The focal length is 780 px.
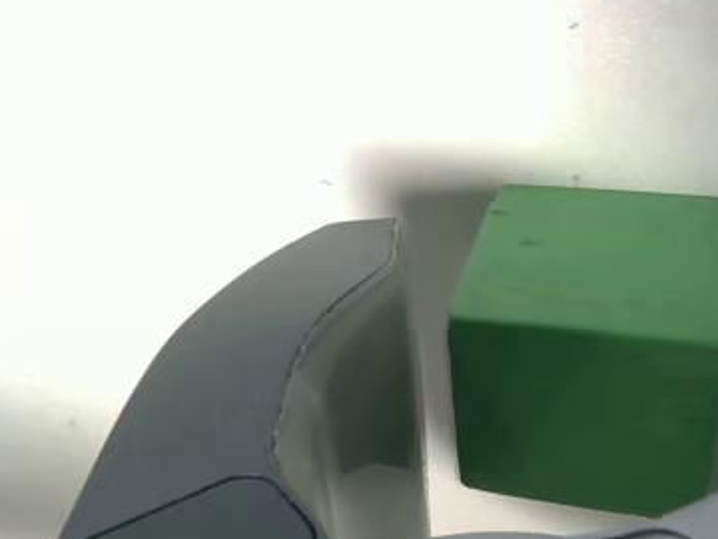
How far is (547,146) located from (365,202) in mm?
38

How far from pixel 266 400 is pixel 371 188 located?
77 millimetres

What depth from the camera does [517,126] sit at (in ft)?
0.448

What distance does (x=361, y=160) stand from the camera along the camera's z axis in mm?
151

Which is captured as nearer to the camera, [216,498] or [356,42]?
[216,498]

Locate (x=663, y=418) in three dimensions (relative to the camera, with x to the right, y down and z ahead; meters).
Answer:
(0.043, 0.021, 0.107)

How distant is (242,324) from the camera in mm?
97

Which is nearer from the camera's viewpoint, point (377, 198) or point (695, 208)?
point (695, 208)

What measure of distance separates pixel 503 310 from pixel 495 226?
0.024 m

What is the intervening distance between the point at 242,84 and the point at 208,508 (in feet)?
0.317

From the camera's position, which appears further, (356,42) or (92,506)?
(356,42)

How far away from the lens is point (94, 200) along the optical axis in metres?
0.182

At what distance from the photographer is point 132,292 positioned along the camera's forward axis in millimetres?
196

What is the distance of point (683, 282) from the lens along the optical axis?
0.111 m

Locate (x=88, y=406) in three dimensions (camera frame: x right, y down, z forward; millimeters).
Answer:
(-79, 40, 231)

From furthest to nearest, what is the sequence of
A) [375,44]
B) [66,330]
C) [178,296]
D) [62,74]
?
[66,330]
[178,296]
[62,74]
[375,44]

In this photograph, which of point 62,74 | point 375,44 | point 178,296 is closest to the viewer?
point 375,44

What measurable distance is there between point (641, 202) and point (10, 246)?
0.501 feet

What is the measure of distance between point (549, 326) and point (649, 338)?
0.013m

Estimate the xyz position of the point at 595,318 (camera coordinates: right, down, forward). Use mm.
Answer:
(33, 7, 106)

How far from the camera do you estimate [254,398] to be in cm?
8.5

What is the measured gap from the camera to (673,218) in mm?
126

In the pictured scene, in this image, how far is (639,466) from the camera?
0.112 meters
